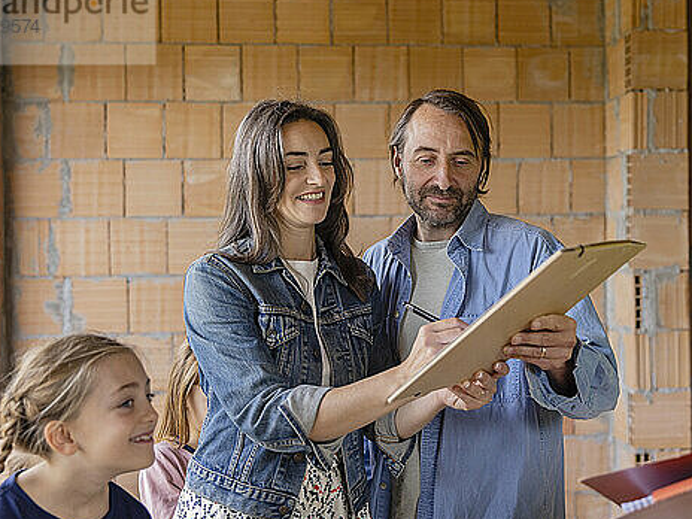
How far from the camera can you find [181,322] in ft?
11.4

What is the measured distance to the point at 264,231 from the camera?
5.50 feet

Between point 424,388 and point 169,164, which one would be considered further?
point 169,164

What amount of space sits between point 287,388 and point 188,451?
0.99m

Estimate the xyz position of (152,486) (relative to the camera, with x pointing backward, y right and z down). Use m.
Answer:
(-2.30, -0.51, 0.60)

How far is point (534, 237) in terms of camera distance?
1.93m

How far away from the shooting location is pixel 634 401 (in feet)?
11.0

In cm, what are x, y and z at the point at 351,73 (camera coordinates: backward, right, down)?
(-346, 2, -75)

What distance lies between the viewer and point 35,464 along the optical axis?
1601 millimetres

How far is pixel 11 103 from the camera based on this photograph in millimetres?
3433

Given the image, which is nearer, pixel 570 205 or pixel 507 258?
pixel 507 258

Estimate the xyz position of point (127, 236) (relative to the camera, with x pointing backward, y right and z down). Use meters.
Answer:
(-3.45, -0.86, -0.09)

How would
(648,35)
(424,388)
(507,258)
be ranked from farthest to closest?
(648,35), (507,258), (424,388)

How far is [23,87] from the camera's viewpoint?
344 centimetres

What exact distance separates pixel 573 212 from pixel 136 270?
1.78 meters

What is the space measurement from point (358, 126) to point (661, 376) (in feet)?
5.12

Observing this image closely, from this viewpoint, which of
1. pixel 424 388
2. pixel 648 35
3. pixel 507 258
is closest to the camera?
pixel 424 388

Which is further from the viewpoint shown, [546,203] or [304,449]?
[546,203]

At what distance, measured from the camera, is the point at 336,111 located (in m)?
3.47

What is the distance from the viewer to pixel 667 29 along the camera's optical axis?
3.28 metres

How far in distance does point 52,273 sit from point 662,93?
2485mm

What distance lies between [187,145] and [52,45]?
0.65m

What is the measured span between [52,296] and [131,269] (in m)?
0.33
